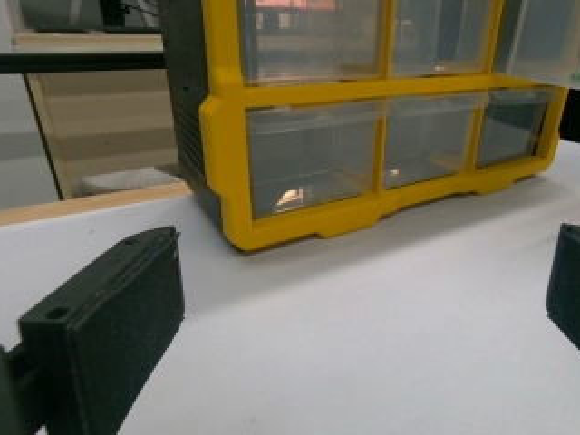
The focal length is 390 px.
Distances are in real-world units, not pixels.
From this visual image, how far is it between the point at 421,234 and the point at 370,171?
69 mm

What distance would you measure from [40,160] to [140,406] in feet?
4.041

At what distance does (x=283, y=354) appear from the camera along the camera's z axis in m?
0.210

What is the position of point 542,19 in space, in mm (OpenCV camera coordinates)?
(206, -162, 302)

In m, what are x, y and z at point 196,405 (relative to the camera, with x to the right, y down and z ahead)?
(-0.042, 0.086, 0.184)

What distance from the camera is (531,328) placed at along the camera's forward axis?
219 mm

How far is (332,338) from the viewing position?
0.219m

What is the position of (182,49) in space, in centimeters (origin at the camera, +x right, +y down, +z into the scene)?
(-7.8, -12.2, 29.3)

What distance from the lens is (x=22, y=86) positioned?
1112mm

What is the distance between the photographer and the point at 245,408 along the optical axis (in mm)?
180

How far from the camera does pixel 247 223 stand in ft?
0.922

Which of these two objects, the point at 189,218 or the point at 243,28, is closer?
the point at 243,28

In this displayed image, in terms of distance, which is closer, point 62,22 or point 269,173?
point 269,173

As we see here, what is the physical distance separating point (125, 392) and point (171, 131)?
1304 millimetres

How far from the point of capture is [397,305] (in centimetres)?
24.3

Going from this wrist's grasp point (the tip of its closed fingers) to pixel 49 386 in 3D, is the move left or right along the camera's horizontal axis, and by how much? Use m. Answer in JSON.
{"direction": "left", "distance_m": 0.054}

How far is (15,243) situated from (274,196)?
206mm

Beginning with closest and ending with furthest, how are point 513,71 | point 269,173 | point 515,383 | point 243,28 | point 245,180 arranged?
point 515,383, point 243,28, point 245,180, point 269,173, point 513,71

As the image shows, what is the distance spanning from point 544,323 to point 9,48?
4.773 ft

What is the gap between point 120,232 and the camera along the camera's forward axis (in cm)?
33.6

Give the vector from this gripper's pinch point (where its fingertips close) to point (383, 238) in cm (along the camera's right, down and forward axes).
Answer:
(5.9, 1.0, 20.9)

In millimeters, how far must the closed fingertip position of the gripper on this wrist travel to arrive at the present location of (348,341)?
122

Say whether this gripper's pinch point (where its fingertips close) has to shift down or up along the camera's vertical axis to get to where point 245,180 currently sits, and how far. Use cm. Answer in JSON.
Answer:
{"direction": "up", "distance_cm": 3.2}

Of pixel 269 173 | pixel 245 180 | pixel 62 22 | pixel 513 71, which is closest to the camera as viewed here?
pixel 245 180

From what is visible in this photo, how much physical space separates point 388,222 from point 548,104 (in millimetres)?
247

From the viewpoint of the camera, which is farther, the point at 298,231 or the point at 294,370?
the point at 298,231

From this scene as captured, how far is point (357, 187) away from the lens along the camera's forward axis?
0.334 metres
